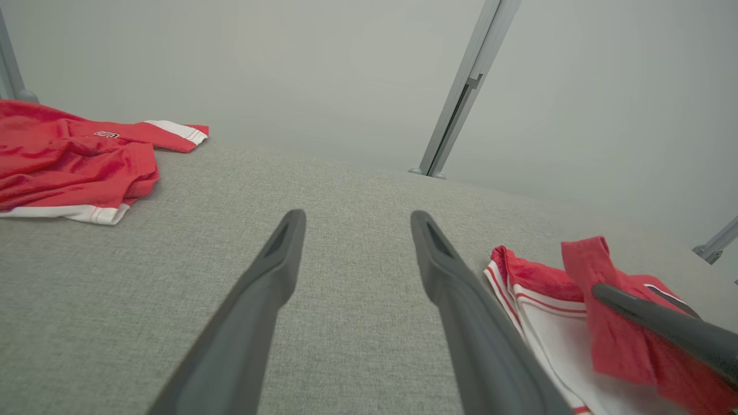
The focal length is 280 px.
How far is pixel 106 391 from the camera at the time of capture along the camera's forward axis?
0.142m

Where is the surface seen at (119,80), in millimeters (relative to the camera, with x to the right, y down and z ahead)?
(-564, -271, 618)

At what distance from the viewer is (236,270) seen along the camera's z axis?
0.706ft

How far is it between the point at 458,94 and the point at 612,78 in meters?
0.367

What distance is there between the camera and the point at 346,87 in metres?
0.643

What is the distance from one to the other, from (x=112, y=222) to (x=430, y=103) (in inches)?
24.50

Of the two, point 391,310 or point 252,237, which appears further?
point 252,237

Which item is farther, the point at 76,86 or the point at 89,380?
the point at 76,86

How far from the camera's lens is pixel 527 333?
0.224 metres

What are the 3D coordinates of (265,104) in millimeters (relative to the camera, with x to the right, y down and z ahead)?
(-241, -223, 661)

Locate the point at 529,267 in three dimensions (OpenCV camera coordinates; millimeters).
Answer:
(148, 62, 258)

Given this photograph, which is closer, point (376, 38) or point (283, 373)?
point (283, 373)

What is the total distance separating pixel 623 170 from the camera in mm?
787

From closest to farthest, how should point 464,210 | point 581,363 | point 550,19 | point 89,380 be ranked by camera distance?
point 89,380, point 581,363, point 464,210, point 550,19

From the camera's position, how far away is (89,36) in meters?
0.564

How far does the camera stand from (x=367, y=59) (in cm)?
61.2

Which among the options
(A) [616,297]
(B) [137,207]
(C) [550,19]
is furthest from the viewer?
(C) [550,19]

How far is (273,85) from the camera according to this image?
2.089ft

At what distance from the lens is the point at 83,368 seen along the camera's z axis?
146 millimetres

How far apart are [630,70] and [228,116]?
95.4cm

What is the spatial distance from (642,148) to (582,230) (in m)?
0.583

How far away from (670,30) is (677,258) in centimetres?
53.0

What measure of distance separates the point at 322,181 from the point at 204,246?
15.7 cm
